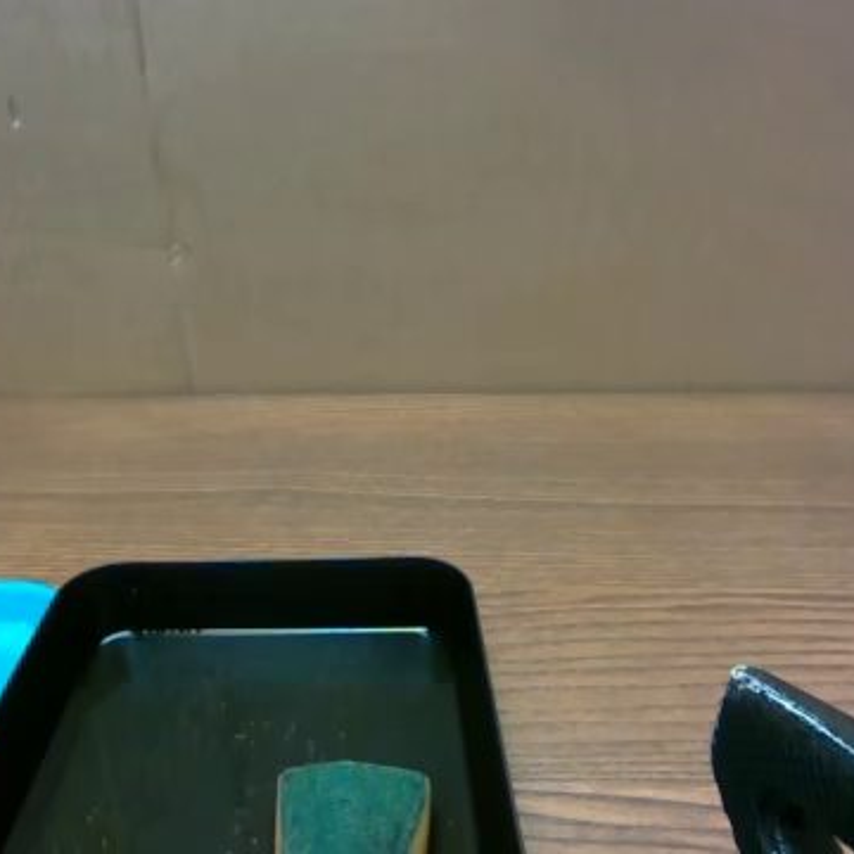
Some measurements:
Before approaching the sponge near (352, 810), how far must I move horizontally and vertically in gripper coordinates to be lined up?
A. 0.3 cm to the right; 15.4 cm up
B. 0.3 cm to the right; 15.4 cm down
B. 0.3 cm to the right; 15.4 cm down
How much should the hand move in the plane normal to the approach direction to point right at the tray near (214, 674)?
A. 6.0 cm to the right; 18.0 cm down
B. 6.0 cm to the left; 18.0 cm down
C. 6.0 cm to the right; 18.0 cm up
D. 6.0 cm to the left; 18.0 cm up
B. 6.0 cm to the left; 18.0 cm down
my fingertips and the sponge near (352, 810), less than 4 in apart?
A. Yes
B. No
B. No
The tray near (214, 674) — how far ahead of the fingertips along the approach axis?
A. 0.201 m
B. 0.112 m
A. 0.201 m
